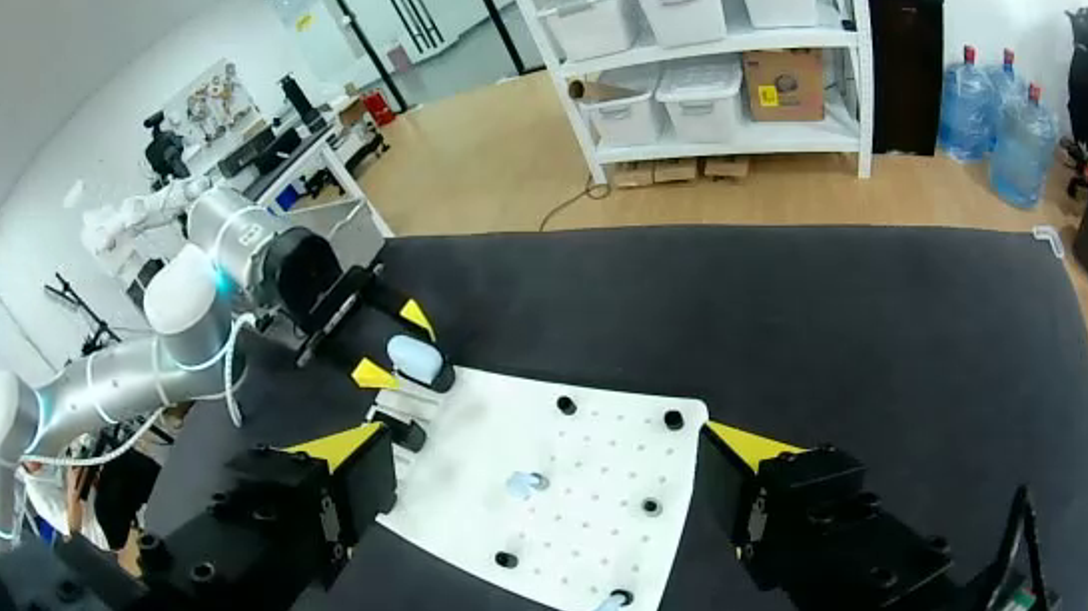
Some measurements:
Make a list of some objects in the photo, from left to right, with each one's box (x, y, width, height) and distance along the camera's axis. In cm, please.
light blue plastic piece: [387, 335, 56, 50], 32.4 cm
white metal shelf: [561, 4, 297, 74], 111.6 cm
white storage bin: [581, 66, 88, 80], 154.7 cm
white metal shelf: [595, 92, 265, 72], 129.7 cm
cardboard box: [609, 162, 46, 26], 176.1 cm
cardboard box: [653, 158, 46, 26], 165.3 cm
white storage bin: [655, 56, 90, 88], 135.9 cm
cardboard box: [703, 156, 48, 24], 157.3 cm
cardboard box: [743, 50, 81, 72], 130.6 cm

